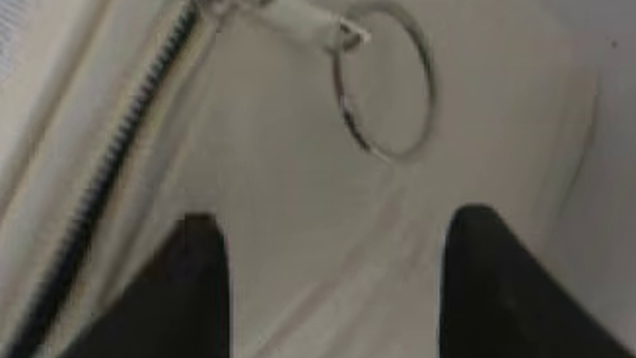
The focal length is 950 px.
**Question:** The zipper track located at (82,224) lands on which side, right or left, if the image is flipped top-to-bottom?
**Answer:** left

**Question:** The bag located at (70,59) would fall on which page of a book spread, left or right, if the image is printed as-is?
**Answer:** left

